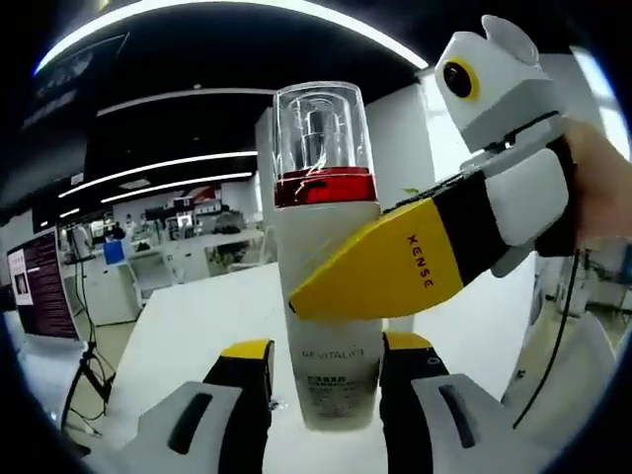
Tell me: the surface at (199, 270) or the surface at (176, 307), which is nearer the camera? the surface at (176, 307)
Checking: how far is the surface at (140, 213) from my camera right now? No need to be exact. 369 centimetres
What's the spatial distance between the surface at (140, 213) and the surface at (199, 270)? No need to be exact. 358 centimetres
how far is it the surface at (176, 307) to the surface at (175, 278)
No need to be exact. 123 centimetres
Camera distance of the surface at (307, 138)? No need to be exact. 7 centimetres
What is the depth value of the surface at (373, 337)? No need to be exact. 7 centimetres
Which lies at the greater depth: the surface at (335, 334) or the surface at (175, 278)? the surface at (175, 278)
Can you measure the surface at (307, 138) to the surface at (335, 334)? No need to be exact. 7 centimetres
